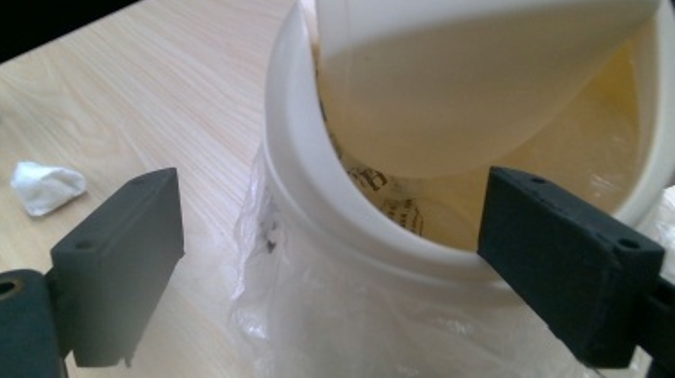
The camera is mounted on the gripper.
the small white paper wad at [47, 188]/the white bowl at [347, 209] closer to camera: The white bowl
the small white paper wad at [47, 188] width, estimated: 4 cm
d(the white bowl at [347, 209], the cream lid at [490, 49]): 6 cm
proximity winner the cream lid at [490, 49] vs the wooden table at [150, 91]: The cream lid
